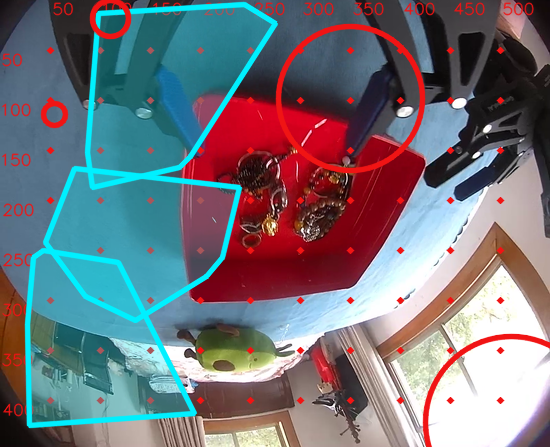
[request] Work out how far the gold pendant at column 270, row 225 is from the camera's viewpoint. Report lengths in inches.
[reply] The gold pendant at column 270, row 225 sits about 9.9 inches away.
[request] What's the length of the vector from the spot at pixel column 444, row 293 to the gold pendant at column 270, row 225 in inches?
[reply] approx 60.1 inches
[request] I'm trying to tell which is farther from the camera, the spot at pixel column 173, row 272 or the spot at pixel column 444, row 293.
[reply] The spot at pixel column 444, row 293 is deeper.
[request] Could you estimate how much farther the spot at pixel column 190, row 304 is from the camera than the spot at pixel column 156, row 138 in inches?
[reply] Something like 6.3 inches.
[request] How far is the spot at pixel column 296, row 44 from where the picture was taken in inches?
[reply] Around 6.2 inches.
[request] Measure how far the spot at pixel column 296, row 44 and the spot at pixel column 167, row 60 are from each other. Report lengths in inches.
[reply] 4.9 inches or so.
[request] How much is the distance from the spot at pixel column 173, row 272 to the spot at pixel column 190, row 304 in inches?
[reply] The distance is about 3.8 inches.
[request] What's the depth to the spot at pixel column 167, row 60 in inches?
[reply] Roughly 5.5 inches.
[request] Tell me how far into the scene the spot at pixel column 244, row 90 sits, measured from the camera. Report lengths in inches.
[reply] It's about 6.9 inches away.
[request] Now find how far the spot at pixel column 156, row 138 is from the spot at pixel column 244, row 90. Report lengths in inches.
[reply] roughly 3.9 inches
